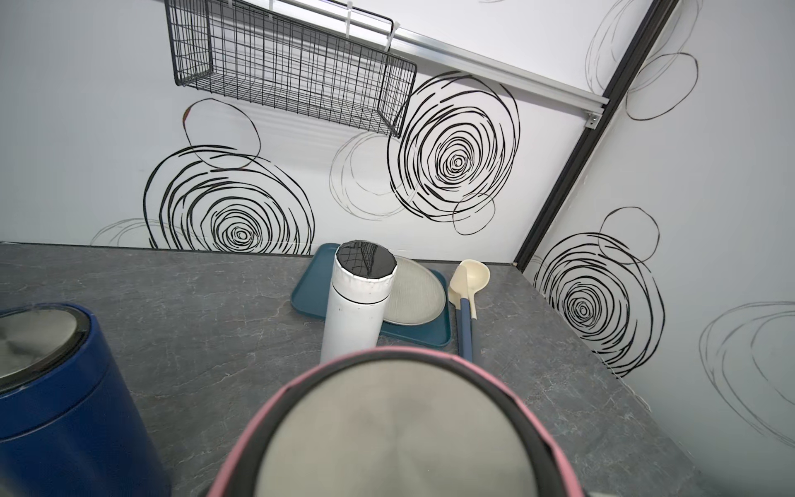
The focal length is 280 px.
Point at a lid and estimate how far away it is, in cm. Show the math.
Location: (365, 259)
Endpoints: (336, 252), (395, 267)
Apparent span = sqrt((395 - 336)^2 + (267 - 252)^2) = 61 px
True span ≈ 6.1 cm
Distance from the camera = focal length * true span / apparent span = 280 * 6.1 / 61 = 28.0 cm
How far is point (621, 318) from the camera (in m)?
0.604
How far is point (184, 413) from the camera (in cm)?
33.3
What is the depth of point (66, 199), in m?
0.489
